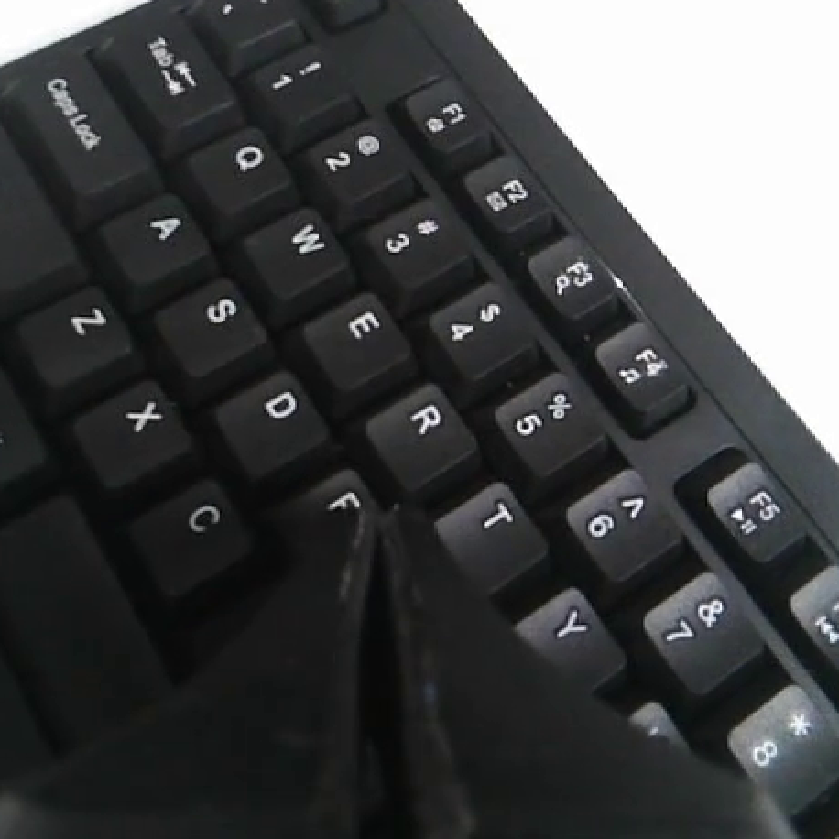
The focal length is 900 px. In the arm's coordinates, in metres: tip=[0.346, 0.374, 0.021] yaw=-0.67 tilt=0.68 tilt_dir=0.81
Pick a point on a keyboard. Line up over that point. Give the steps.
Keyboard: pixel (257, 253)
Spot straight below the gripper: (365, 627)
Offset right in the image ~ -0.019 m
Offset up in the image ~ 0.061 m
Image right, in the arm's axes = (cos(yaw), sin(yaw)) = (cos(-0.67), sin(-0.67)) = (0.784, -0.621)
Image up, in the arm's axes = (-sin(yaw), cos(yaw)) = (0.621, 0.784)
Move = offset right * image right + offset up * image up = -0.019 * (0.784, -0.621) + 0.061 * (0.621, 0.784) = (0.023, 0.060) m
Goal = tip + move = (0.346, 0.374) + (0.023, 0.060) = (0.369, 0.434) m
Length of the move = sqrt(0.023**2 + 0.060**2) = 0.064 m
Lined up to begin with (within 0.02 m)? 0.064 >= 0.02, so no
